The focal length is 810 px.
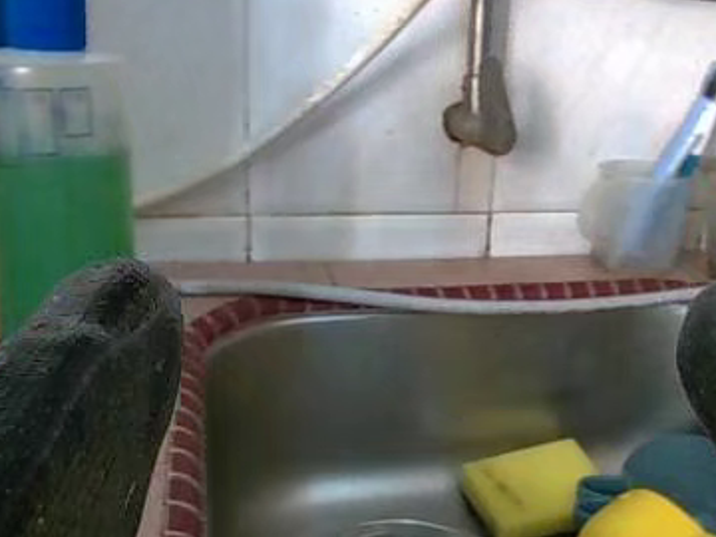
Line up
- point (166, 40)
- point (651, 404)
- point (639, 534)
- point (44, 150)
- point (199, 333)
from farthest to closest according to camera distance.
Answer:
point (651, 404) → point (166, 40) → point (199, 333) → point (639, 534) → point (44, 150)

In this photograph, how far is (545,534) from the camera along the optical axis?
21.05 inches

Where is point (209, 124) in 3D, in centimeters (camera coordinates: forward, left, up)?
(56.9, 10.6, 10.3)

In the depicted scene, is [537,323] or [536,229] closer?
[537,323]

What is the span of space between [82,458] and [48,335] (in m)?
0.013

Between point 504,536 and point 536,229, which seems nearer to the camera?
point 504,536

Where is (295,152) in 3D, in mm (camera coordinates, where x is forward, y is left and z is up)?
(588, 46, 86)

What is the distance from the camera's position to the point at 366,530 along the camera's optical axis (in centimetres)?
51.4

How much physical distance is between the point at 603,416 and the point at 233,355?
0.943ft

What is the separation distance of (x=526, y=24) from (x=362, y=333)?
0.259m

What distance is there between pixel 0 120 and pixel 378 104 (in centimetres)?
32.8

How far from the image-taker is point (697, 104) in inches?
21.90

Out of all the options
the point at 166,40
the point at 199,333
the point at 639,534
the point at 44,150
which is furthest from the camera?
the point at 166,40

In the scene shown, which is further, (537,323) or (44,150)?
(537,323)

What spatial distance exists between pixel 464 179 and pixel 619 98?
0.139m

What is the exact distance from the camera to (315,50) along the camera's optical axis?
566 mm

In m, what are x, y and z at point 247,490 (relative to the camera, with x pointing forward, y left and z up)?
(0.518, 0.071, -0.142)

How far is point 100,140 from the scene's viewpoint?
1.032 ft

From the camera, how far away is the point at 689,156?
22.60 inches

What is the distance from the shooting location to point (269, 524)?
20.67 inches

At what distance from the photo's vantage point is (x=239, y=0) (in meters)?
0.547

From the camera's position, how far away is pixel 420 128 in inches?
23.60

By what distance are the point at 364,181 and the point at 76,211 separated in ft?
1.030
